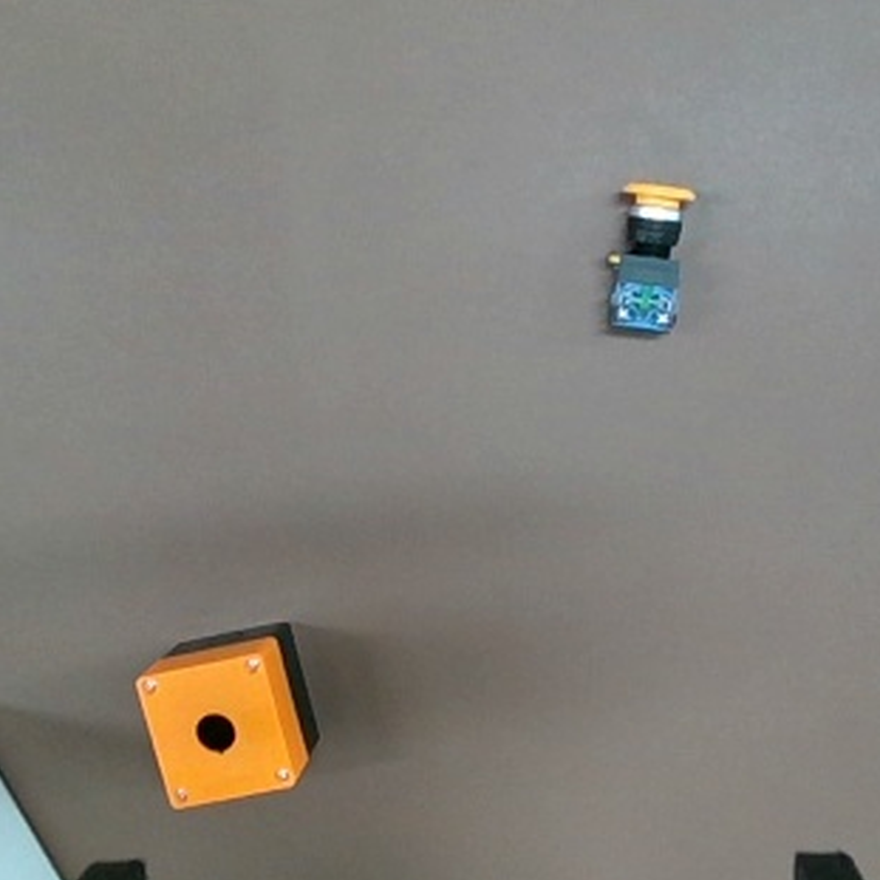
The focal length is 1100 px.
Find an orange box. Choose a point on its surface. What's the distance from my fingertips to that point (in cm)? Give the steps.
Where the fingertips would meet: at (472, 875), depth ≈ 16.4 cm
Orange box: at (227, 705), depth ≈ 59.2 cm
Ahead = object depth − fingertip depth = 59.2 − 16.4 = 42.8 cm
Right of the fingertips ≈ -16.1 cm
Down from the fingertips ≈ 6.4 cm
Straight-line distance = √(ahead² + right² + down²) = √(42.8² + (-16.1)² + 6.4²) = 46.2 cm
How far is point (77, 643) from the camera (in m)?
0.652
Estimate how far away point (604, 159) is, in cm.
60.1
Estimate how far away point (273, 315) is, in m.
0.619
